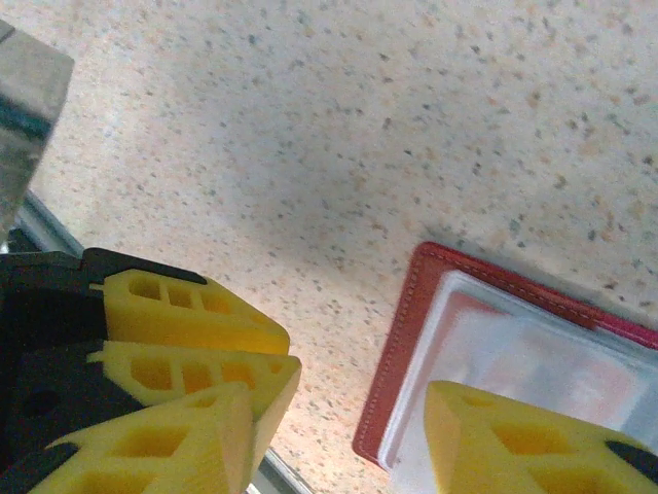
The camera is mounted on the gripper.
**Need the closer of the point at x=57, y=190 and the point at x=257, y=304 to the camera.**
The point at x=257, y=304.

**Need the closer of the point at x=626, y=176 and the point at x=439, y=184 to the camera.**
The point at x=626, y=176.

**What's the z-distance of the point at x=541, y=48 from the camera in inches?**
4.3 inches.

**Report the depth value at the point at x=611, y=39. I need it in inches.**
4.0 inches.

**please estimate depth for the point at x=197, y=357
I need it in inches.**
4.2 inches.

